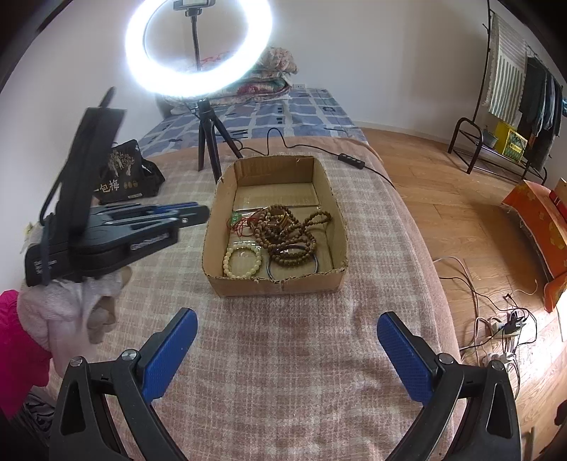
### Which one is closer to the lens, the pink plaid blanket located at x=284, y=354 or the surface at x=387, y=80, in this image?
the pink plaid blanket located at x=284, y=354

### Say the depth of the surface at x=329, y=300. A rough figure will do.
approximately 28cm

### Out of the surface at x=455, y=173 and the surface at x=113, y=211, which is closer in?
the surface at x=113, y=211

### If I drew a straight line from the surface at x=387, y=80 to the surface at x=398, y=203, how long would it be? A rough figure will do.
approximately 151cm

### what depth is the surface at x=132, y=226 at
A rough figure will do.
approximately 12cm

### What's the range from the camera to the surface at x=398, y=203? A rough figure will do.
approximately 41cm

